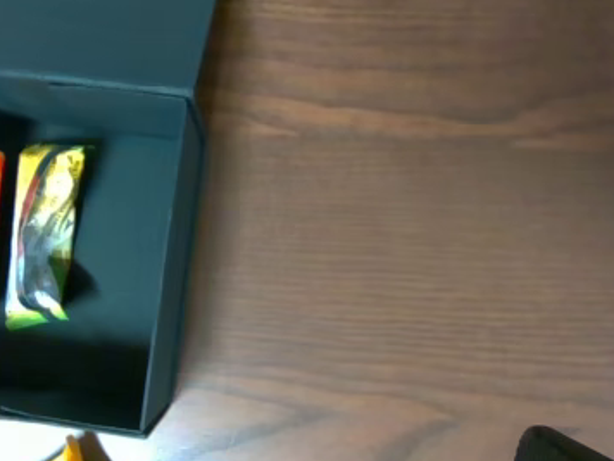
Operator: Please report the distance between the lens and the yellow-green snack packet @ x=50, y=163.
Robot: Approximately 13.3 in.
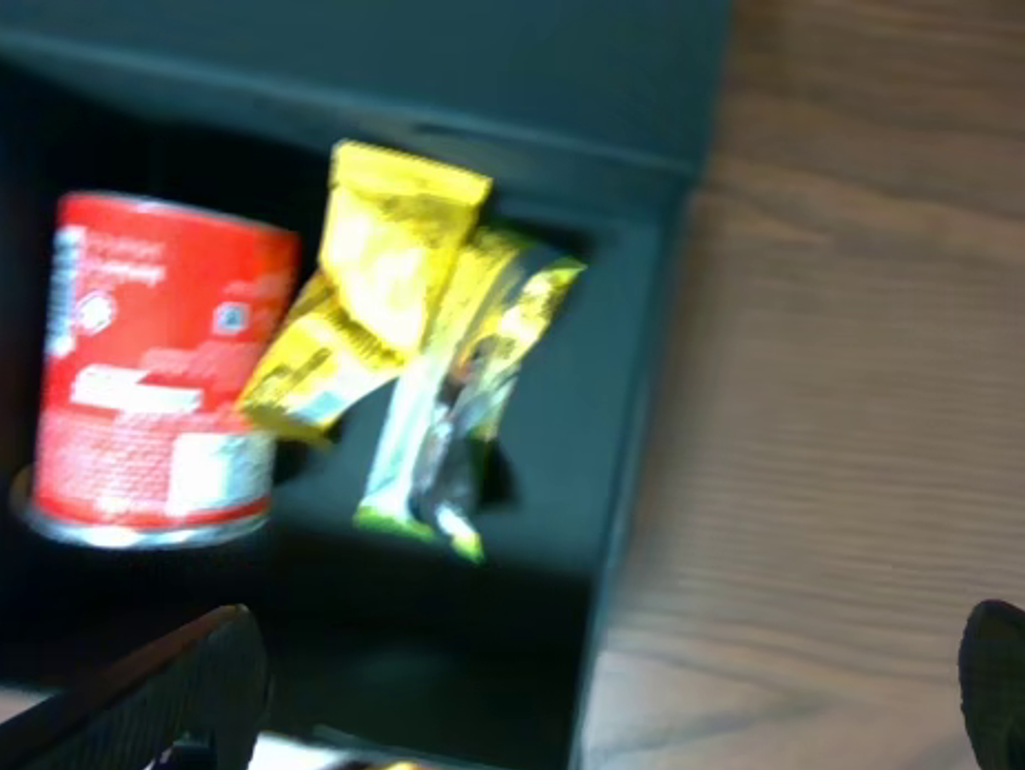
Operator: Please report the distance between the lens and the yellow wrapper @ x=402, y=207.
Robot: Approximately 8.8 in.
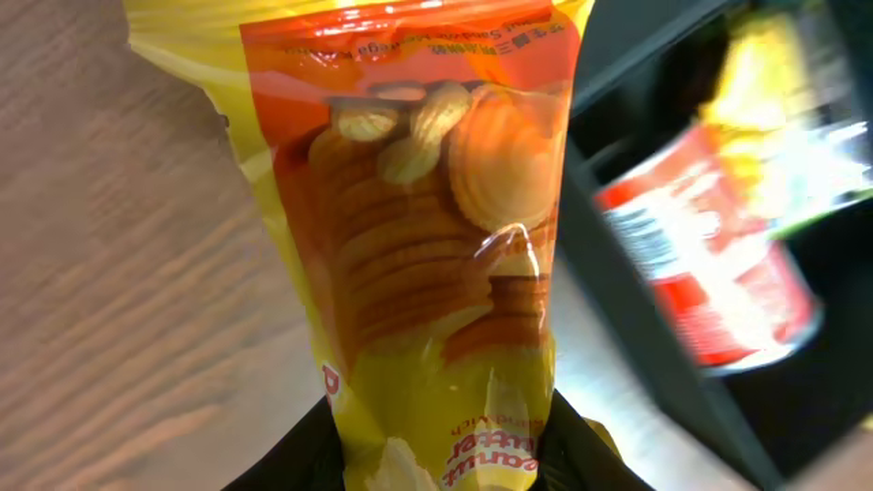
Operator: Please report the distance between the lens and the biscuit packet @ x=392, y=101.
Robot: Approximately 2.4 in.
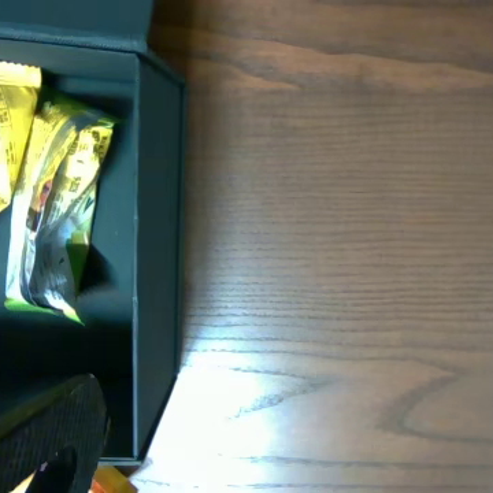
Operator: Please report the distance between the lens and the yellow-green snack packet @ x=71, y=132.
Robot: Approximately 8.5 in.
